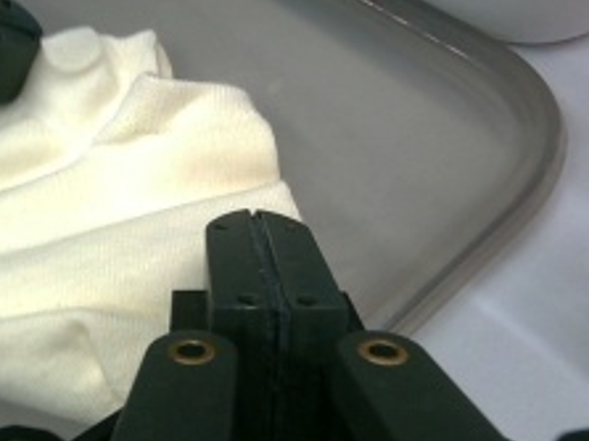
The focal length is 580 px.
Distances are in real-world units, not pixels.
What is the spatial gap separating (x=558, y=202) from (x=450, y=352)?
4.4 cm

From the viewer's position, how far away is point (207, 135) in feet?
0.407

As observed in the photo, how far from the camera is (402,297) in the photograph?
12.9 centimetres

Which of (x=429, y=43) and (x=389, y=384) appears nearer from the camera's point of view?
(x=389, y=384)

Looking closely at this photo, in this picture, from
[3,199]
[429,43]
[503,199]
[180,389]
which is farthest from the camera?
[429,43]

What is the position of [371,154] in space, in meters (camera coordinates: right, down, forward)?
(0.018, -0.017, 0.149)

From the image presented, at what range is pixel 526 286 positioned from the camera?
13.0 cm

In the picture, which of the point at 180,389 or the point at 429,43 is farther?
the point at 429,43

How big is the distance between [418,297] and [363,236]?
0.061ft

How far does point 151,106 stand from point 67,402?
67mm

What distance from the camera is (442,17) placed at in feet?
0.547

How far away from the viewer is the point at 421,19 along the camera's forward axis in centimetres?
16.7

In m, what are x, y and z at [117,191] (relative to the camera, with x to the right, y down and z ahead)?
(-0.038, -0.006, 0.120)

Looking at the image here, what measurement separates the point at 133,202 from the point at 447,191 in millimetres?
73

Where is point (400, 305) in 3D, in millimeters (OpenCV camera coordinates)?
(22, 18, 128)

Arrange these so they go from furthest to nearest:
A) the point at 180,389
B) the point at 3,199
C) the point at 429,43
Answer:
the point at 429,43 > the point at 3,199 > the point at 180,389

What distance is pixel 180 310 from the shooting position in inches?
3.35

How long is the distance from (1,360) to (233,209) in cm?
5.1

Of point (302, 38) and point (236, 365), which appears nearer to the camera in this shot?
point (236, 365)

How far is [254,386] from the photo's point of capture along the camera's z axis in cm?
7.6

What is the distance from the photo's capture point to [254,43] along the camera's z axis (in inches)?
6.75

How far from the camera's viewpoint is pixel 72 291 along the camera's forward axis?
0.309ft
